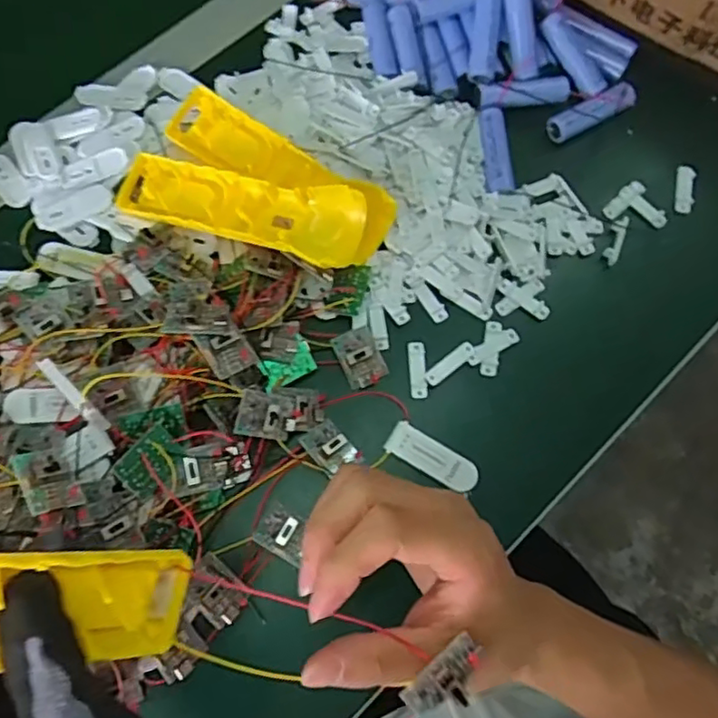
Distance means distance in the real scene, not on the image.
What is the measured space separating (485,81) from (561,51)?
6.3 centimetres

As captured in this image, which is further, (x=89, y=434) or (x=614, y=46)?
(x=614, y=46)

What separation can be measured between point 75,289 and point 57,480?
0.426 ft

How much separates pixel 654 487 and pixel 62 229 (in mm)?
1039

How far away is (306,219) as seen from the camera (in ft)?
1.303

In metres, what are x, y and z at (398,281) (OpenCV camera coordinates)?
(0.026, -0.051, 0.416)

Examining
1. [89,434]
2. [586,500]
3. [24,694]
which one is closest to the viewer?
[24,694]

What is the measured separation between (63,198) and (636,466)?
101.6cm

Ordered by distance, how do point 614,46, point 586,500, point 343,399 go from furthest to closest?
point 586,500, point 614,46, point 343,399

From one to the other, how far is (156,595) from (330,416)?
0.166 metres

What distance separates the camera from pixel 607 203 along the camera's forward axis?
436mm

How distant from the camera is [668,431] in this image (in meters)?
1.122

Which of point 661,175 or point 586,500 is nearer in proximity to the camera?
point 661,175

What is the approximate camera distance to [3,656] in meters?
0.220

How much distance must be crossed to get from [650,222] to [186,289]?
31.8cm

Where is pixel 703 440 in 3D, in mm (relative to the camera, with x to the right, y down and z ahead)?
(666, 157, 1218)

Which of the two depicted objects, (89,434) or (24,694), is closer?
(24,694)

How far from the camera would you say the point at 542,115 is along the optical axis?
451 millimetres

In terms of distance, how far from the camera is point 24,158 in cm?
43.2

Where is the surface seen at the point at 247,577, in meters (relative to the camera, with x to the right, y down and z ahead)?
(-0.065, 0.127, 0.367)

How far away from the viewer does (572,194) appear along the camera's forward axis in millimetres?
436

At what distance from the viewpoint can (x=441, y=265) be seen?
0.416 metres

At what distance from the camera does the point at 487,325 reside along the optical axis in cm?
41.7
